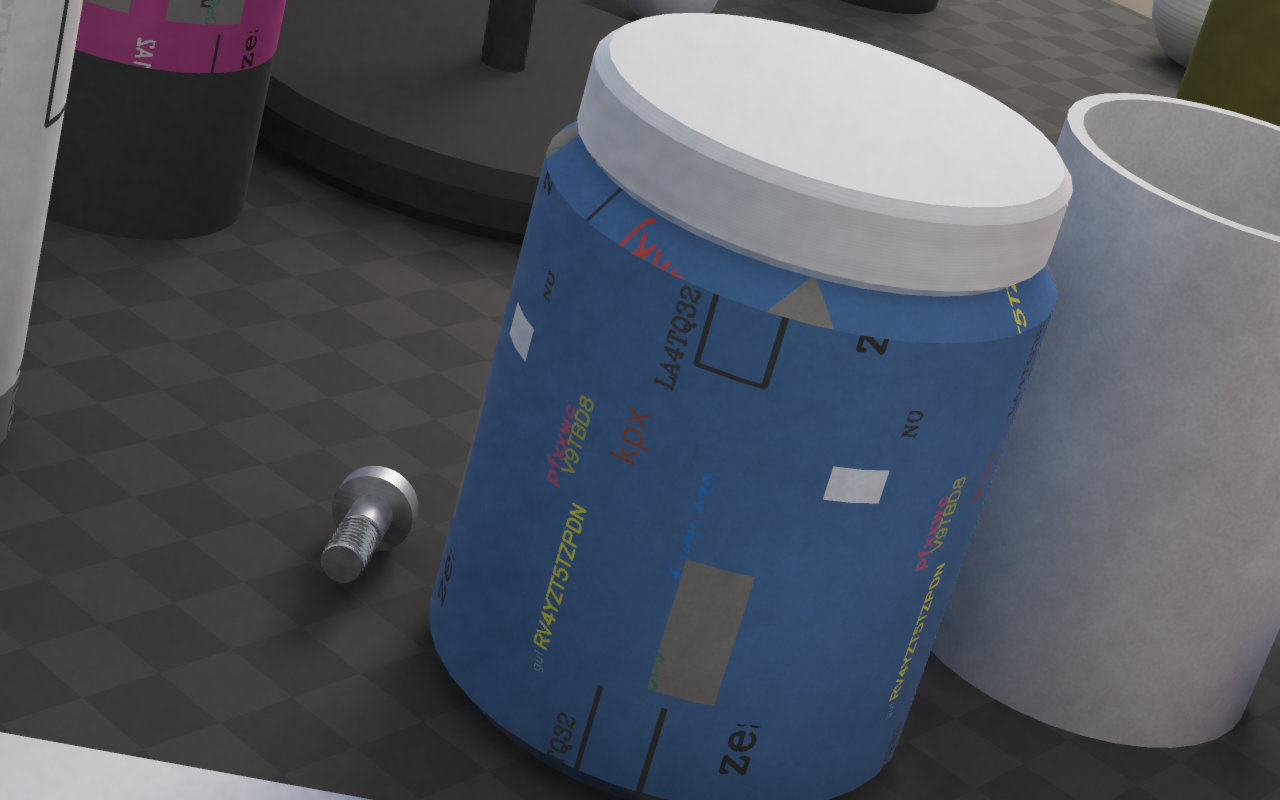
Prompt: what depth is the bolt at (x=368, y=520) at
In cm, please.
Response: 45.9 cm.

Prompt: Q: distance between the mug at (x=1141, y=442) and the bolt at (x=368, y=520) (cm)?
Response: 13.8 cm.

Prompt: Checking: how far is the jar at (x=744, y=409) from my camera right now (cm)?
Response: 38.4 cm.

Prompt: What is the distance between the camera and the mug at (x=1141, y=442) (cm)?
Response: 45.4 cm.

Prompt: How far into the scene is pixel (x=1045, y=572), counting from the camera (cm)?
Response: 47.0 cm.

